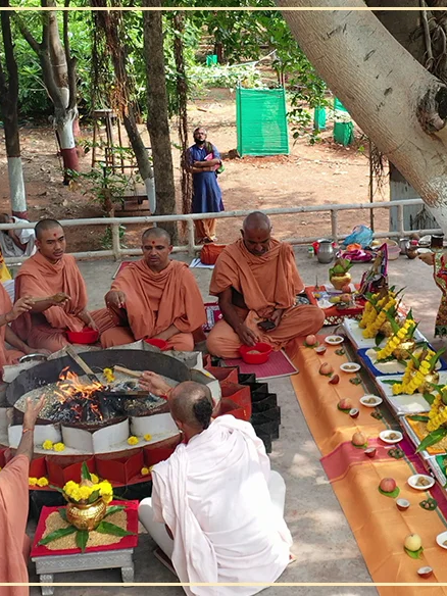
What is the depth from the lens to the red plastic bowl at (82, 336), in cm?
766.8
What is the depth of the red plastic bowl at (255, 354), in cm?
768.8
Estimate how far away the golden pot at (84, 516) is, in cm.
491.8
